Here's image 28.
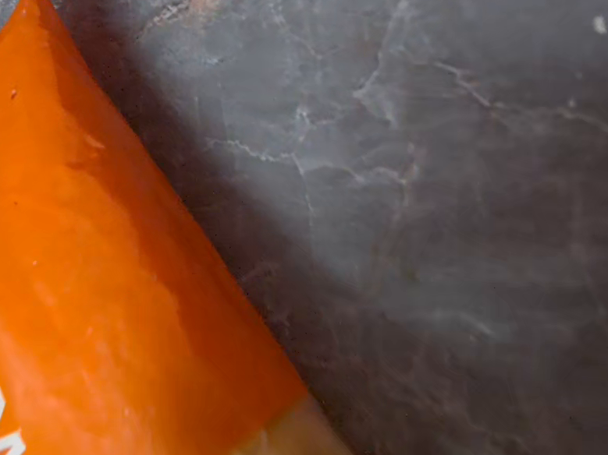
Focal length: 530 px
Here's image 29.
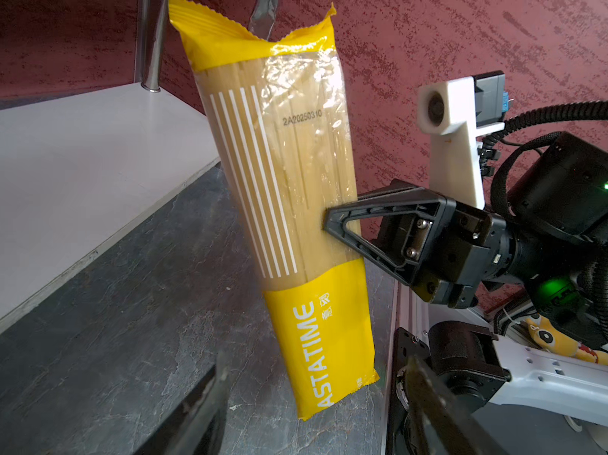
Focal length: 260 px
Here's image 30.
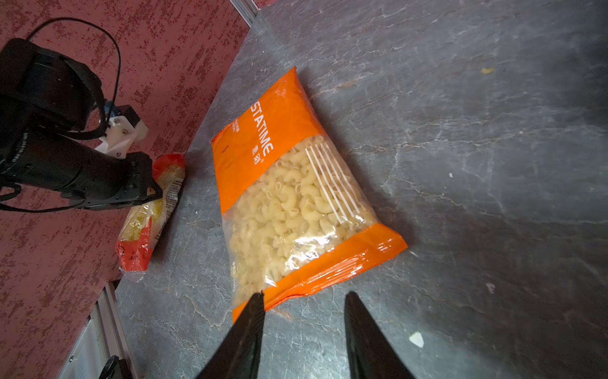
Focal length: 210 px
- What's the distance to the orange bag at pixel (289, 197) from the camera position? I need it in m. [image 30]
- 0.218m
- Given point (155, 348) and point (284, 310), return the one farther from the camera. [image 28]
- Point (284, 310)
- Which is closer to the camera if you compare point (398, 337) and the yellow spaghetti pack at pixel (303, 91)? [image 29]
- The yellow spaghetti pack at pixel (303, 91)
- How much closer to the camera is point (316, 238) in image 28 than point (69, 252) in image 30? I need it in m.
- 0.276m
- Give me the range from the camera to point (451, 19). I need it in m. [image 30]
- 0.229m
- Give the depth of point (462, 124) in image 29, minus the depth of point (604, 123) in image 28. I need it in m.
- 0.042m
